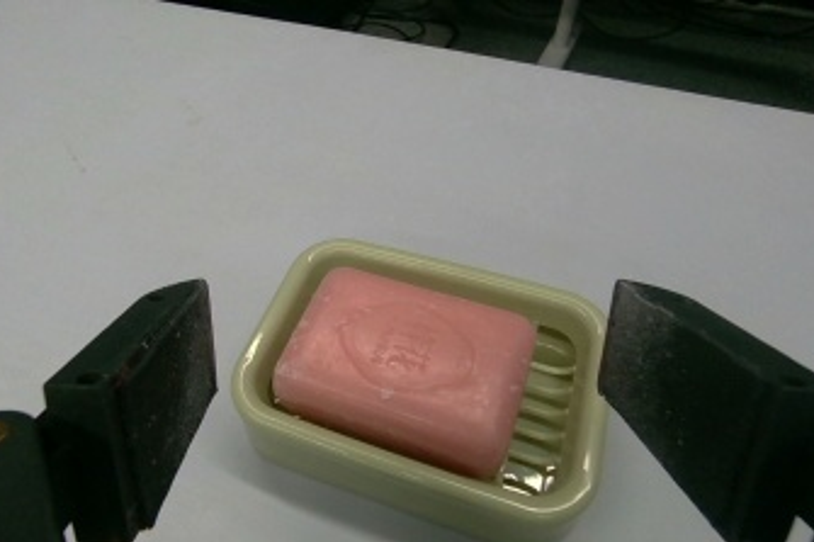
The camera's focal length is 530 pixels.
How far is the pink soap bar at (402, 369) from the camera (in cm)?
16.7
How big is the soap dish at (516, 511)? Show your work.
Actual span ≈ 11.9 cm
Opposite edges: (264, 319), (601, 444)
Span in pixels = sqrt((601 - 264)^2 + (444 - 319)^2) = 359 px
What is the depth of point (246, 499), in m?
0.188
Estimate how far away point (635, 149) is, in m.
0.282
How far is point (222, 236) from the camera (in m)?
0.263
